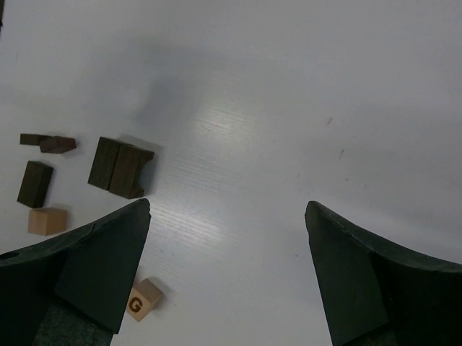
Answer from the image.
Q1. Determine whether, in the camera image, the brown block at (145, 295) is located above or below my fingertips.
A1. below

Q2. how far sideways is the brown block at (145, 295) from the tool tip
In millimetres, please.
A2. 101 left

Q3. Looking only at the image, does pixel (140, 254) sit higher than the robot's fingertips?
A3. no

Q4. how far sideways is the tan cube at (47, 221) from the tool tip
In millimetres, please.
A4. 233 left

